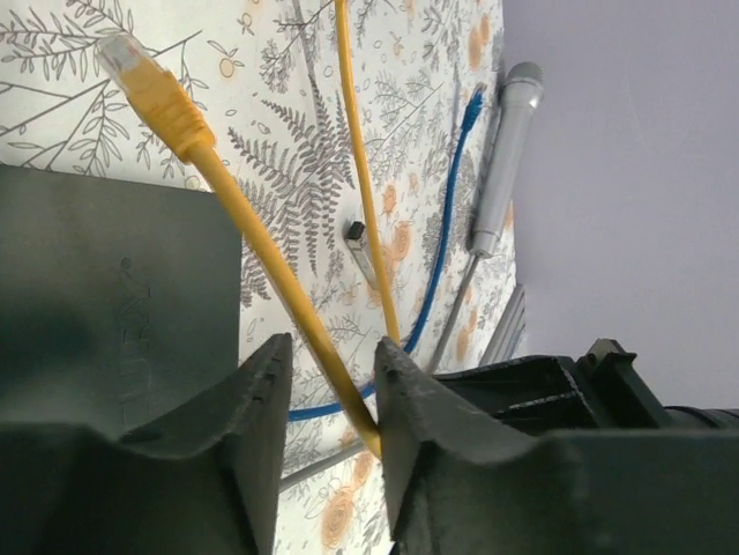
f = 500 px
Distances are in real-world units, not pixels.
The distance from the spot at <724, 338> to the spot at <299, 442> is 66 centimetres.
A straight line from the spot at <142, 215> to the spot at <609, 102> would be 59 centimetres long.
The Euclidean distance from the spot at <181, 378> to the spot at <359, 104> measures 21 centimetres.
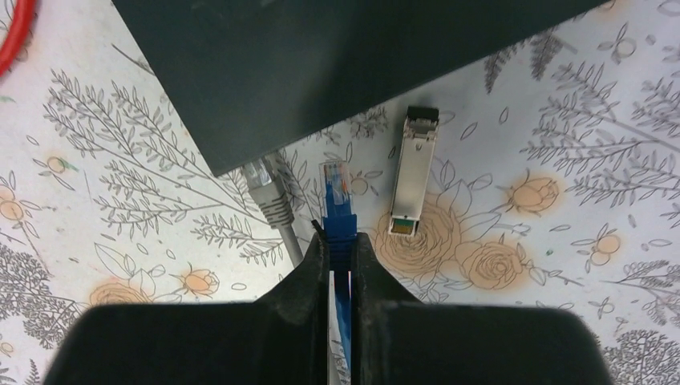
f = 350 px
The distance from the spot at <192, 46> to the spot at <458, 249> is 14 centimetres.
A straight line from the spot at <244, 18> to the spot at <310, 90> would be 3 centimetres long.
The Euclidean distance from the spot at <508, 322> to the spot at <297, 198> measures 14 centimetres.
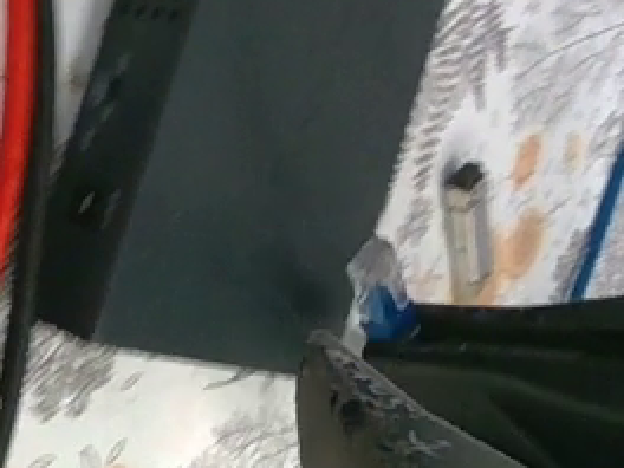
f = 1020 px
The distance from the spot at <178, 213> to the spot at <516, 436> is 9 centimetres.
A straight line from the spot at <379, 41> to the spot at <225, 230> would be 7 centimetres long.
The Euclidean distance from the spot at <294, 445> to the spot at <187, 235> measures 13 centimetres.
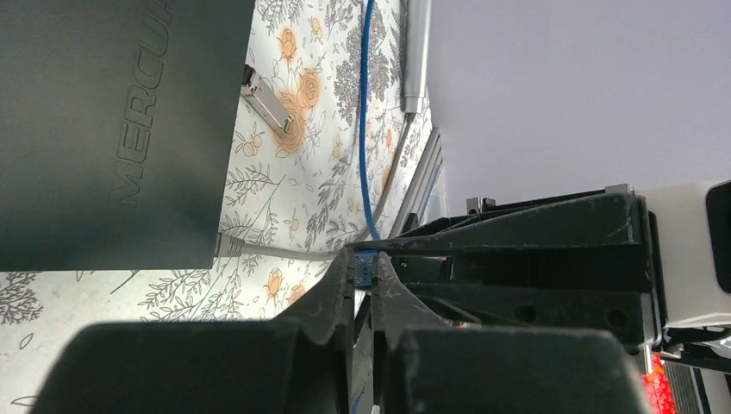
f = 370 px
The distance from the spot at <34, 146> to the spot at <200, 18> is 9 centimetres.
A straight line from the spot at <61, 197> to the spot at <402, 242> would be 13 centimetres long.
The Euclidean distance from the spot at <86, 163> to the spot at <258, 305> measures 16 centimetres.
